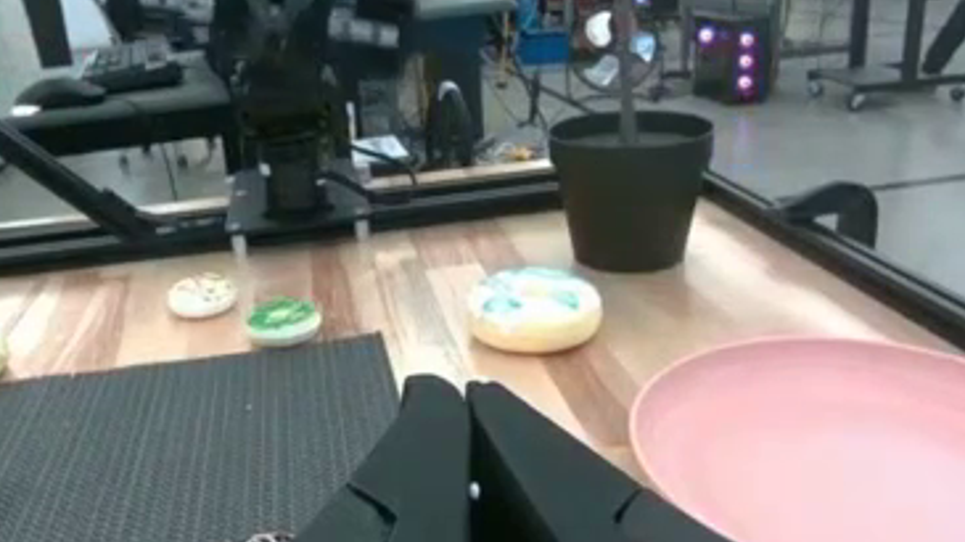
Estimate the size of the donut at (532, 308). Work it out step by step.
Physical span ≈ 7.9 cm
Edges: (469, 310), (601, 310)
Apparent span = 601 − 469 = 132 px
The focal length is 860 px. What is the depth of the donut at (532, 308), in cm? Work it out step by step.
Depth = focal length × physical span / apparent span = 860 × 7.9 / 132 = 51.5 cm
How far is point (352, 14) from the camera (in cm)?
58.2
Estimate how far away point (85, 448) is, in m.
0.46
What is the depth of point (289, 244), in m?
0.74
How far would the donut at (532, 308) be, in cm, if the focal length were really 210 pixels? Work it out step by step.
Depth = focal length × physical span / apparent span = 210 × 7.9 / 132 = 12.6 cm
